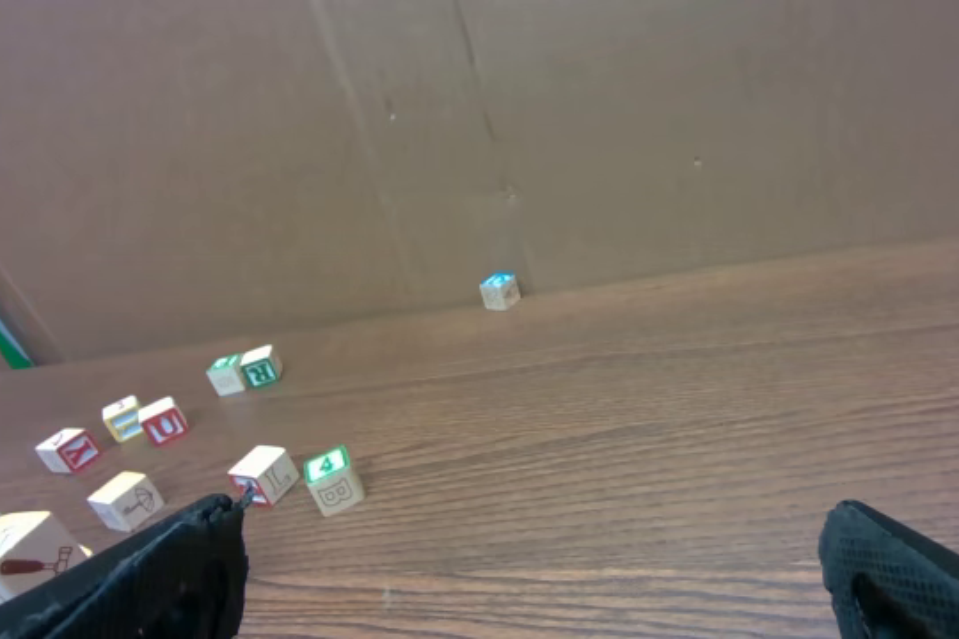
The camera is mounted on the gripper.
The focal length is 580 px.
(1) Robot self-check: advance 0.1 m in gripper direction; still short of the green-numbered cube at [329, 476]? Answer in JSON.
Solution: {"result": true}
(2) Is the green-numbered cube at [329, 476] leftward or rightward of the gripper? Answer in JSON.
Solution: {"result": "left"}
